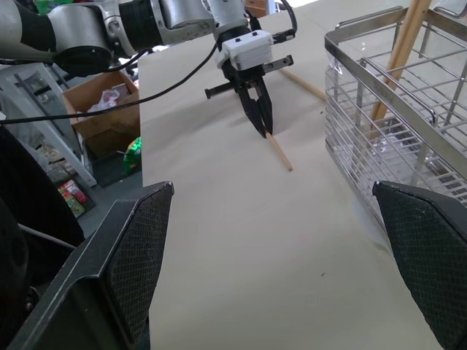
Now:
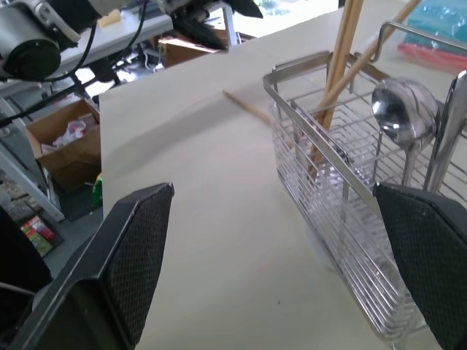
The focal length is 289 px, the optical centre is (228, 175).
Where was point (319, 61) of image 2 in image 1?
[389, 19]
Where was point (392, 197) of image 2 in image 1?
on the gripper
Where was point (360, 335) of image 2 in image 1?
[413, 317]
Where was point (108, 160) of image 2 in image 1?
[147, 124]
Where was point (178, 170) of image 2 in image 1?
[218, 137]
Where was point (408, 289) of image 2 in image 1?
on the gripper
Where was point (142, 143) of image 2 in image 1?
[181, 108]
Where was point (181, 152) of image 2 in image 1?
[221, 119]
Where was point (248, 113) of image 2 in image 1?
[293, 82]
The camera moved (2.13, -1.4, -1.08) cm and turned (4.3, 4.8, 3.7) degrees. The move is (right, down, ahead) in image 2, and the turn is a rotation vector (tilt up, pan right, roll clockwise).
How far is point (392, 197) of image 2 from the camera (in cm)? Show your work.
Match in image 1: it moves with the camera, so can't triangulate
Depth by eye: about 9.1 cm
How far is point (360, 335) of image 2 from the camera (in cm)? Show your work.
Match in image 1: (413, 317)
Lens distortion: small
With the camera's turn undone = (413, 317) rotated by (-4.3, -4.8, -3.7) degrees = (396, 325)
Disparity in x = 396 - 360 = 36 px
Pixels from centre = 396 - 228 = 168 px
Depth = (focal length * move right - pixels from centre * move ahead) / disparity = (289 * 2.13 - 168 * (-1.08)) / 36 = (615.57 - (-181.44)) / 36 = 797.01 / 36 = 22.1 cm
